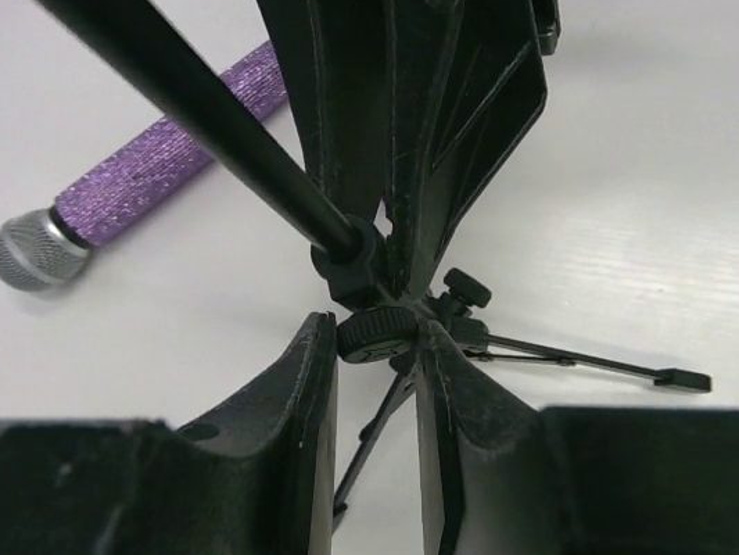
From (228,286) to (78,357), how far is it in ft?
0.363

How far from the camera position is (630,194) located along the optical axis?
284mm

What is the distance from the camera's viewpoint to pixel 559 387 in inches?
10.41

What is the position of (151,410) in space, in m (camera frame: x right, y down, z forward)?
(-0.128, 0.078, 0.326)

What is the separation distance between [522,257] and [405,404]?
100mm

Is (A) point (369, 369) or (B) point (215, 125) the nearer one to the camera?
(B) point (215, 125)

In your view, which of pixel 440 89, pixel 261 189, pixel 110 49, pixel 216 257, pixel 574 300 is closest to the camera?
pixel 110 49

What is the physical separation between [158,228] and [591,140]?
0.913 ft

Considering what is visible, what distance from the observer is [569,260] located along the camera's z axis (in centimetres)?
28.2

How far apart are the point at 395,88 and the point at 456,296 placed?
0.375 feet

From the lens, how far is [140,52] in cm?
7.0

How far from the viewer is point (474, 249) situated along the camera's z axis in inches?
11.78

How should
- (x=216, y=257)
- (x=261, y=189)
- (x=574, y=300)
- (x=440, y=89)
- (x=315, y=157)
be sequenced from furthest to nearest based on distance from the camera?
(x=216, y=257) → (x=574, y=300) → (x=315, y=157) → (x=440, y=89) → (x=261, y=189)

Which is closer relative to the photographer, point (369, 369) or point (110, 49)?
point (110, 49)

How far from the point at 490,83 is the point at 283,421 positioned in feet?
0.362

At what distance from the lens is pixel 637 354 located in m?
0.259

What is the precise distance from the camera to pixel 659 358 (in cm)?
25.5

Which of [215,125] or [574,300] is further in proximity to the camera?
[574,300]

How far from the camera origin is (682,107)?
290 mm

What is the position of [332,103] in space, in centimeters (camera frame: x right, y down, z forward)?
(-1.0, -4.6, 14.3)

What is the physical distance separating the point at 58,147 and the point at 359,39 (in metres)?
0.364

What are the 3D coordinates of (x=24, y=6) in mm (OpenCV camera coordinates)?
(-315, -248, 498)

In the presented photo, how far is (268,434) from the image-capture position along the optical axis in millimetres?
72
